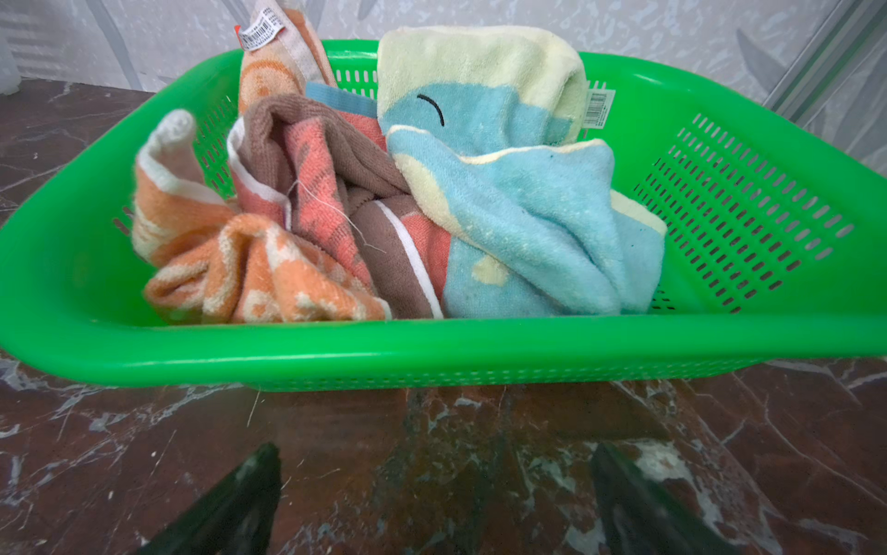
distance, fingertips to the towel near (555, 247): 4.4 inches
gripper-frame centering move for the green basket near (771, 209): 8.2 inches to the right, 1.5 inches up
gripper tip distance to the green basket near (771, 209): 9.6 inches
